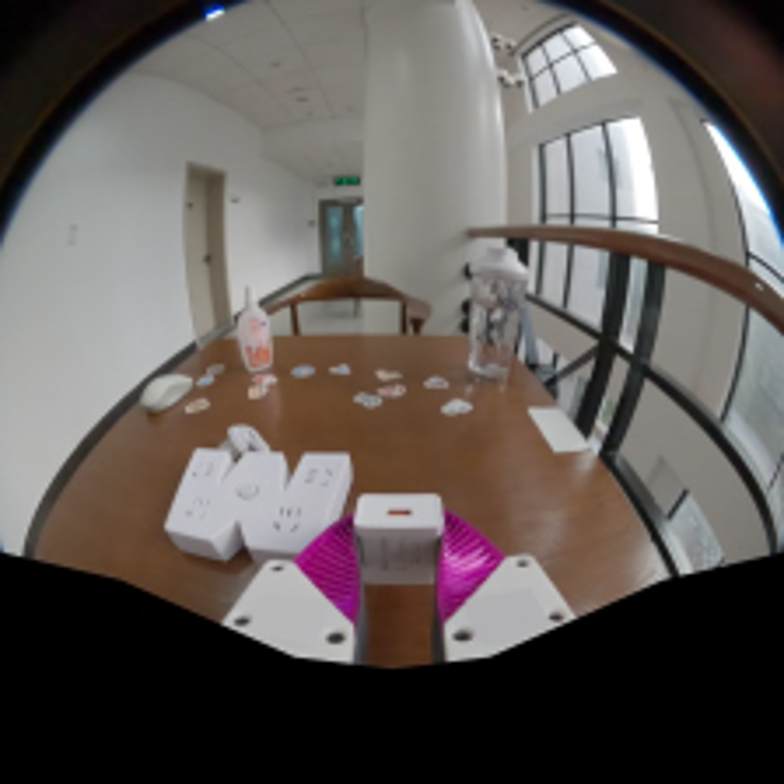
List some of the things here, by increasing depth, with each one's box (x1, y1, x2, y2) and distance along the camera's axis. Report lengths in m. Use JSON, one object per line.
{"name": "white card", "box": [528, 406, 588, 452], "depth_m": 0.357}
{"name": "white computer mouse", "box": [140, 374, 192, 413], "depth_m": 0.373}
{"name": "clear plastic bottle", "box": [469, 248, 528, 382], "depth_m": 0.385}
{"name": "small sticker", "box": [441, 399, 472, 416], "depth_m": 0.406}
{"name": "small sticker", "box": [354, 392, 382, 410], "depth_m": 0.419}
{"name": "white glue bottle", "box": [238, 287, 273, 371], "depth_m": 0.459}
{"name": "wooden chair", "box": [266, 276, 430, 336], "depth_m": 0.886}

